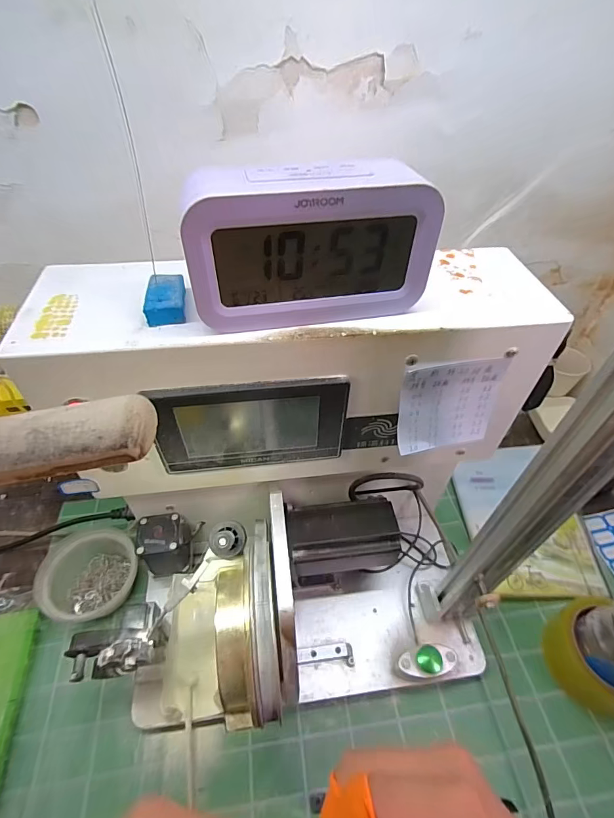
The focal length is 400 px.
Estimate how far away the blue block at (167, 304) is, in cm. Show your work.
Endpoints: (164, 274), (164, 326)
Real size ≈ 3.2 cm
Size in pixels = 326 - 274 = 52 px
Depth = focal length · real size / size in pixels = 400 · 3.2 / 52 = 24.6 cm
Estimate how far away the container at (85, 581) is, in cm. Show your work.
Endpoints: (35, 575), (137, 574)
Real size ≈ 11.4 cm
Size in pixels = √((137 - 35)² + (575 - 574)²) = 102 px
Depth = focal length · real size / size in pixels = 400 · 11.4 / 102 = 44.7 cm
